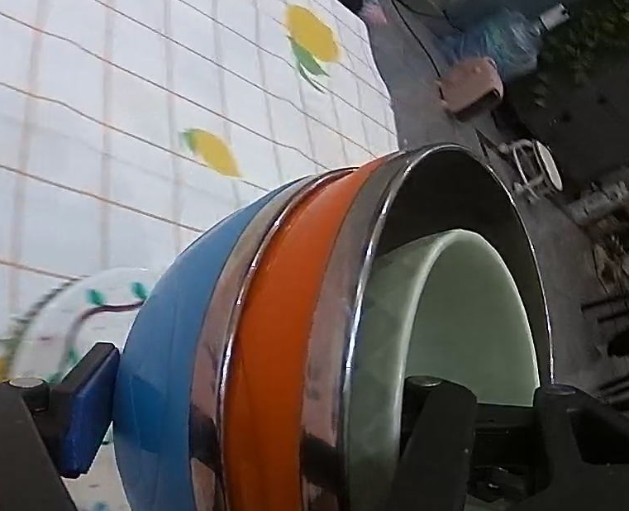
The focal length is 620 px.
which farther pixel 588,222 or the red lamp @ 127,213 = not in the image
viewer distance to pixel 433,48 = 2.40 m
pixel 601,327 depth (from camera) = 3.14 m
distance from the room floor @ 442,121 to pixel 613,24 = 1.02 m
